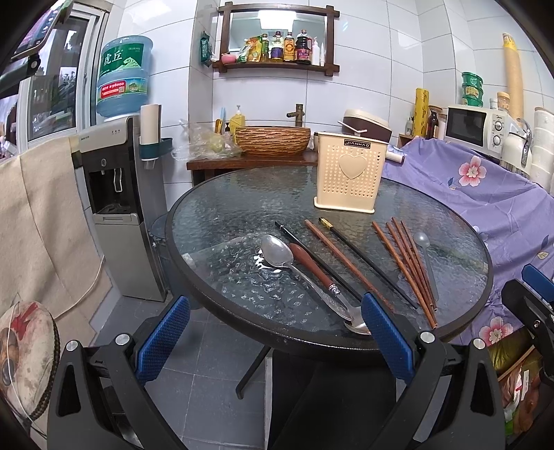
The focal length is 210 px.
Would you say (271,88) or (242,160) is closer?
(242,160)

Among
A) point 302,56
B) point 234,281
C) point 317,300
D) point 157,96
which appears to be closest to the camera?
point 317,300

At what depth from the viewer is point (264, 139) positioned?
880mm

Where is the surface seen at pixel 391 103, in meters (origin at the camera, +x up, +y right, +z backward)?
(0.900, 0.799, -1.114)

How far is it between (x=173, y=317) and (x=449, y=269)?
14.72 inches

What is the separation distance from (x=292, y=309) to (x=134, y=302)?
1.182 m

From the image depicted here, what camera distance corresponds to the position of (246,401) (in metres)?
0.617

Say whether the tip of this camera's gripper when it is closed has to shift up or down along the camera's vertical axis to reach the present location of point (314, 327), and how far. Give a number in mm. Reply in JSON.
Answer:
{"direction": "down", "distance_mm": 56}

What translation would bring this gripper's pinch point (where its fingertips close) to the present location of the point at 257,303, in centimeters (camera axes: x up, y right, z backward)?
(-3.9, -2.0, -8.3)

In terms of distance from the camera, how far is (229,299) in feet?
0.712

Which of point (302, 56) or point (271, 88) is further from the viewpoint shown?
point (271, 88)

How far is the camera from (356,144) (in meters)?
0.360

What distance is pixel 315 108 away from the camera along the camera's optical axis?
116.9 cm

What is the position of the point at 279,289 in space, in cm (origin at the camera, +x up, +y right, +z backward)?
(-6.4, 0.3, -23.3)

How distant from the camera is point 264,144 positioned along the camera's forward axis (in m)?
0.895

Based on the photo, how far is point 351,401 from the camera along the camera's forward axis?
0.179m

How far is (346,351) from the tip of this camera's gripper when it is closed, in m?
0.099

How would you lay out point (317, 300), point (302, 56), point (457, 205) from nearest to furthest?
1. point (317, 300)
2. point (457, 205)
3. point (302, 56)

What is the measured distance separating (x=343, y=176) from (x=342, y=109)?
3.513 ft

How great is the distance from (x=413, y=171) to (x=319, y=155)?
0.686 m

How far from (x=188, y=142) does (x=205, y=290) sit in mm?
889

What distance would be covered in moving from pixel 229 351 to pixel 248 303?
2.547ft

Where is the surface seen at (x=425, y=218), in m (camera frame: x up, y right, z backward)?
(0.036, 0.364, -0.429)

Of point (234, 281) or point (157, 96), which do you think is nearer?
point (234, 281)

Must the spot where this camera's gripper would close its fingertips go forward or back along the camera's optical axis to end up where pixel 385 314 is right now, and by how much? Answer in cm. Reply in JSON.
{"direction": "back", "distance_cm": 4.6}

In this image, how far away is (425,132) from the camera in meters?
1.009

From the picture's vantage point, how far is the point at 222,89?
109.2 centimetres
